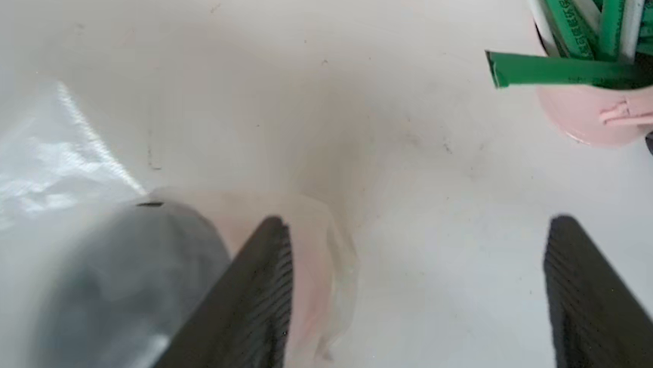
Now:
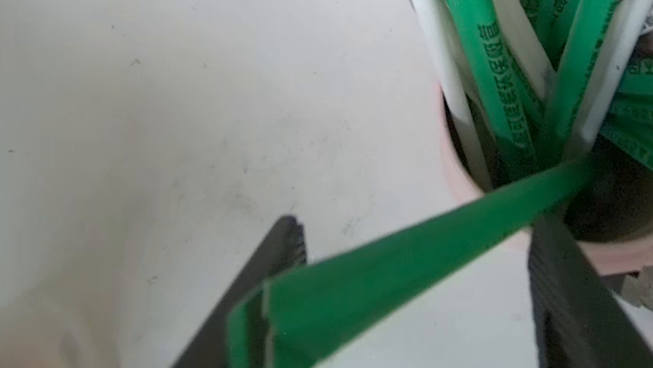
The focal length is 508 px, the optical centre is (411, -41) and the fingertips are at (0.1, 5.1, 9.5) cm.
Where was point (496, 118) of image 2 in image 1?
[570, 44]
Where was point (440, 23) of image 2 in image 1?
out of view
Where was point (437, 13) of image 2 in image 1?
out of view
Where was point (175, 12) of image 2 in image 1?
[344, 26]
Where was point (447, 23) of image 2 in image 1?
out of view
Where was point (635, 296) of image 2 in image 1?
out of view
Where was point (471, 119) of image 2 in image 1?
[556, 45]
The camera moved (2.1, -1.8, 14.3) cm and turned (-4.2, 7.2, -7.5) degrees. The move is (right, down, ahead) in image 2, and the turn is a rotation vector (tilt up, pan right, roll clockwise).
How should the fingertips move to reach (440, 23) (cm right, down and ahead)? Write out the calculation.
Same point in image 1: out of view, so can't triangulate
Depth ≈ 11.9 cm
Right of the camera = (x − centre x) × depth ÷ focal length = (440 − 411) × 11.9 ÷ 508 = 0.7 cm
Down from the camera = (y − centre y) × depth ÷ focal length = (23 − (-41)) × 11.9 ÷ 508 = 1.5 cm
Offset = (right, down, depth) − fingertips = (0.7, 1.5, 11.9) − (0.1, 5.1, 9.5) = (0.6, -3.6, 2.4) cm
Between the fingers? no
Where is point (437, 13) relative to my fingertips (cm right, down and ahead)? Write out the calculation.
Same point in image 1: out of view, so can't triangulate
Depth ≈ 11.7 cm
Right of the camera = (x − centre x) × depth ÷ focal length = (437 − 411) × 11.7 ÷ 508 = 0.6 cm
Down from the camera = (y − centre y) × depth ÷ focal length = (13 − (-41)) × 11.7 ÷ 508 = 1.2 cm
Offset = (right, down, depth) − fingertips = (0.6, 1.2, 11.7) − (0.1, 5.1, 9.5) = (0.5, -3.9, 2.2) cm
Between the fingers? no
